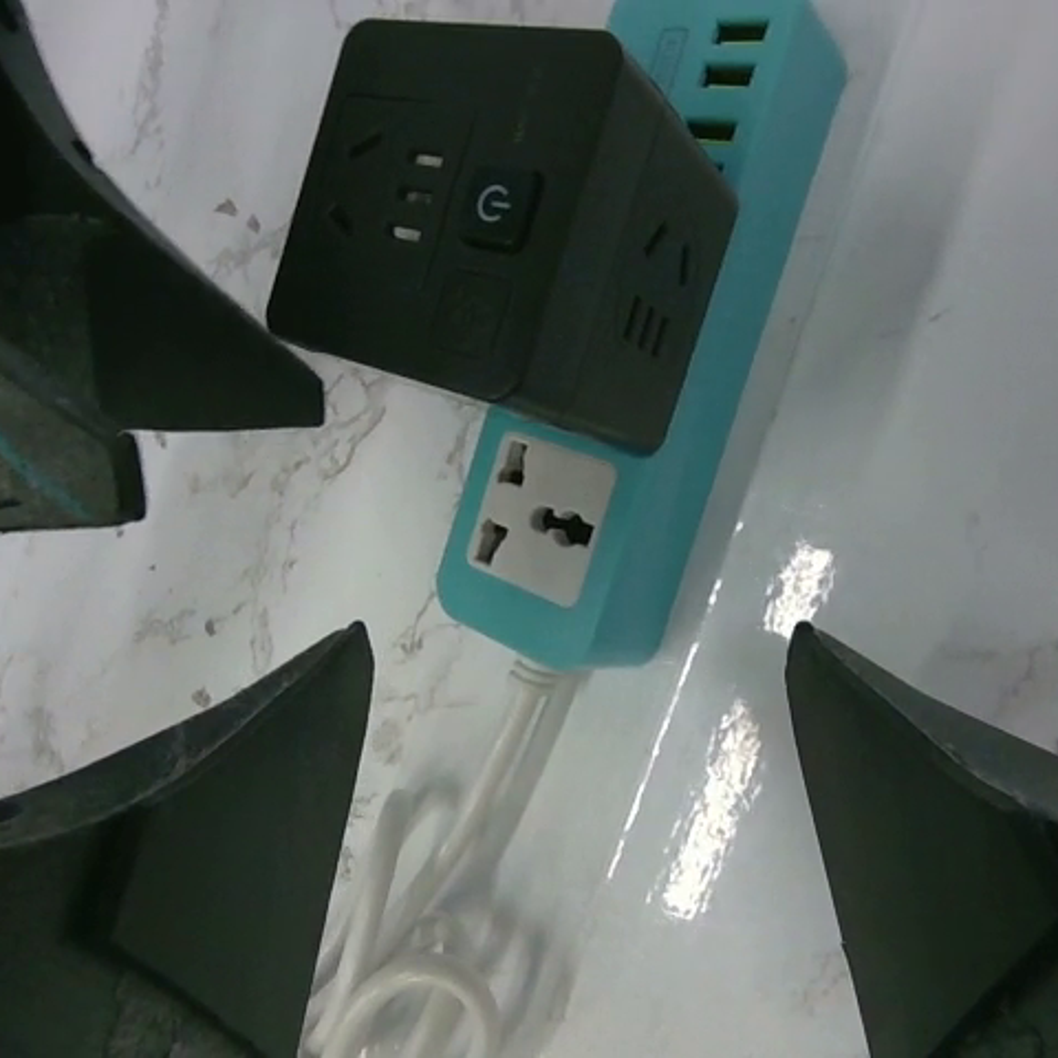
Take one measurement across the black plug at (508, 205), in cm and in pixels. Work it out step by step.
Physical size: about 7.8 cm
Endpoints: (317, 145), (716, 271)
Size in the image = sqrt((716 - 317)^2 + (271 - 145)^2) = 418 px
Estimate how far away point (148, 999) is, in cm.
7.5
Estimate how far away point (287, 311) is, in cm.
15.3
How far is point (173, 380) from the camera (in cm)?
20.0
